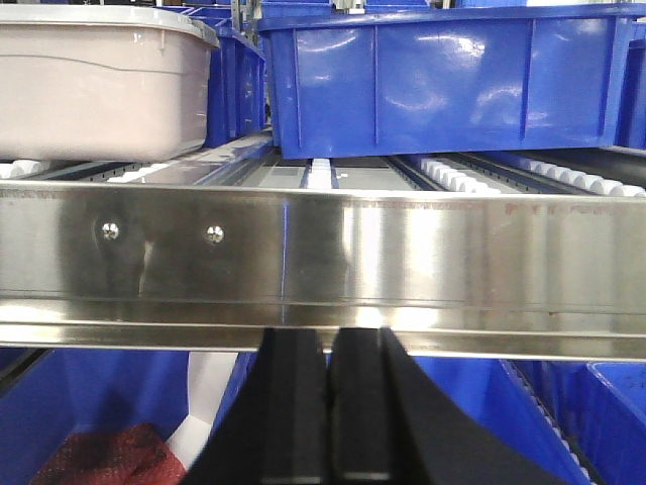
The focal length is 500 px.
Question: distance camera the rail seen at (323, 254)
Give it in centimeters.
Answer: around 27.4 cm

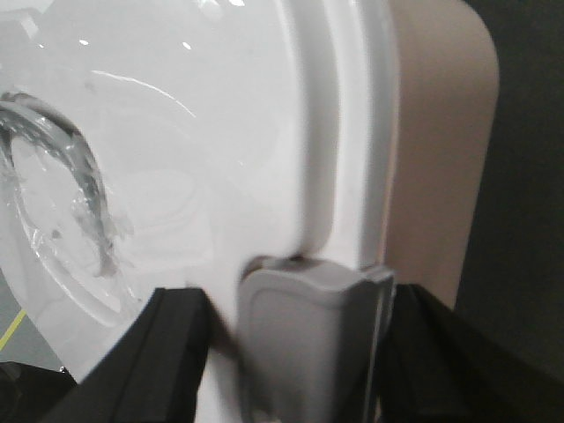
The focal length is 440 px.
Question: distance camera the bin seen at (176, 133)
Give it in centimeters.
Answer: around 10.2 cm

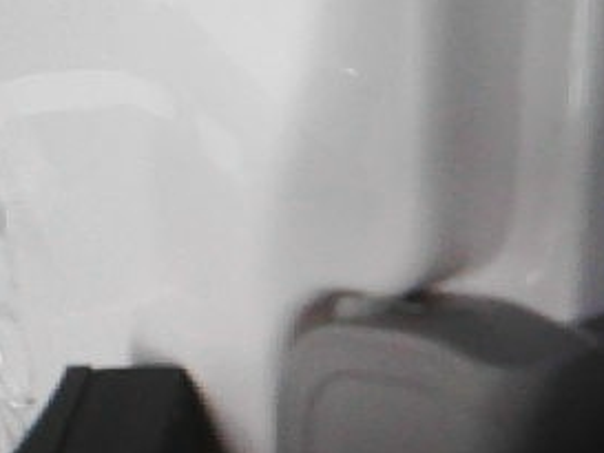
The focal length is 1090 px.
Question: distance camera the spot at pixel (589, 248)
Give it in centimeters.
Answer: around 8.5 cm

